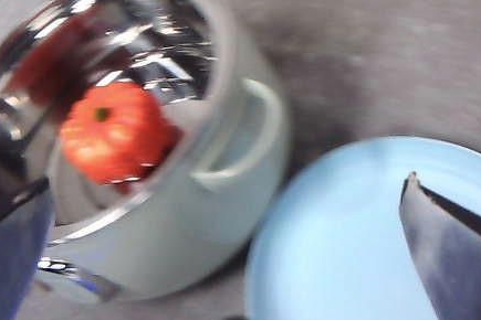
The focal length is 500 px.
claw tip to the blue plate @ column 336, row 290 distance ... 0.240 m
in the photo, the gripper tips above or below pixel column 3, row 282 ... above
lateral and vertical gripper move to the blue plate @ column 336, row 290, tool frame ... right: 0.073 m, down: 0.172 m
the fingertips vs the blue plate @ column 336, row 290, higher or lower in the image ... higher
